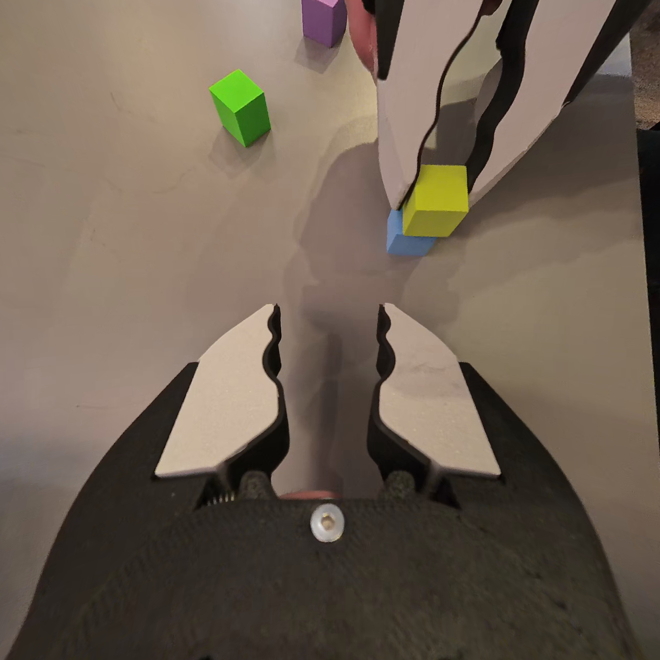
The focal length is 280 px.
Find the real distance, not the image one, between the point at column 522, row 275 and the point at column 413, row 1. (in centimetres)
~15.8 cm
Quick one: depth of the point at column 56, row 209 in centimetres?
~18.3 cm
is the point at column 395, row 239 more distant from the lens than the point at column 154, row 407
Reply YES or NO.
YES
